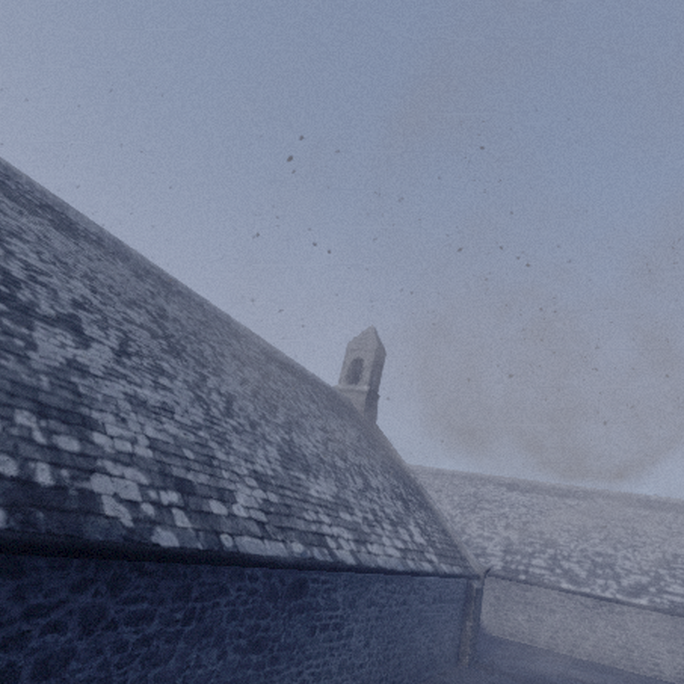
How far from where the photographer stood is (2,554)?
4.85 metres

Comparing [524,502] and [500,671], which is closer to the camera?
[500,671]

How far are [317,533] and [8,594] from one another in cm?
570

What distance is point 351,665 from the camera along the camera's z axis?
1028 centimetres

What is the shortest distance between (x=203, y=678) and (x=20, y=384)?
178 inches

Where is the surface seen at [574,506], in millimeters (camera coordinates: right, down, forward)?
(15043, 10637, 29670)

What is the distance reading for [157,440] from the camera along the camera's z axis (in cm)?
766

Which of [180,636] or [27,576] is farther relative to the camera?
[180,636]

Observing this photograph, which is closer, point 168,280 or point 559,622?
point 168,280

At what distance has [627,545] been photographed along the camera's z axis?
84.1ft

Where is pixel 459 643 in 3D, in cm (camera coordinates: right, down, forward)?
(424, 1070, 1686)

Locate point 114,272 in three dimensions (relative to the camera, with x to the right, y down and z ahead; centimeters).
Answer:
(-505, -156, 1158)

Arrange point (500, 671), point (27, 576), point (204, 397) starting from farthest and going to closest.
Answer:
point (500, 671), point (204, 397), point (27, 576)

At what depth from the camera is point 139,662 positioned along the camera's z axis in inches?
238

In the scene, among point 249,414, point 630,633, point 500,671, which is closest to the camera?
point 249,414

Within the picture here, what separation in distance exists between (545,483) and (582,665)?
12.7 meters

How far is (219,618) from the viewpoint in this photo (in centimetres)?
710

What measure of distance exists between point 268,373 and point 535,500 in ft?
78.1

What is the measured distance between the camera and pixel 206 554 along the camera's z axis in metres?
6.61

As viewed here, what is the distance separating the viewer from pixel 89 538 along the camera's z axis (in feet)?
17.5

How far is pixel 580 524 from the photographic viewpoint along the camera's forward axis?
91.8 ft

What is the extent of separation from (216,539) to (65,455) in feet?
7.47

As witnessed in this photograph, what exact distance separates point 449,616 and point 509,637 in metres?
11.6
